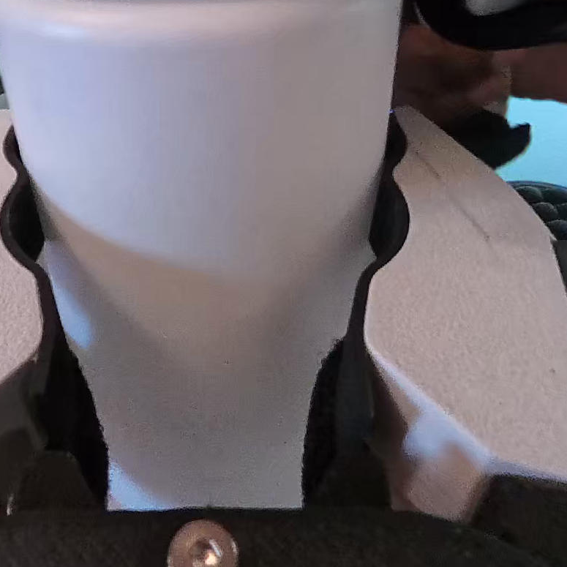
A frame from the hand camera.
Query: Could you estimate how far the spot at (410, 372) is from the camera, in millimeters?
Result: 75 millimeters
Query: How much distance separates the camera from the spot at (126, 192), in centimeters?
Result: 8.3 centimeters
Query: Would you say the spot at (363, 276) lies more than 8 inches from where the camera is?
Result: no
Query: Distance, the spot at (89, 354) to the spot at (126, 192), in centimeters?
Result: 4.0 centimeters
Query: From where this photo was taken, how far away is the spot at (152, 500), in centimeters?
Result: 12.9 centimeters
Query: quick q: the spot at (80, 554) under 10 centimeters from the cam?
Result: yes
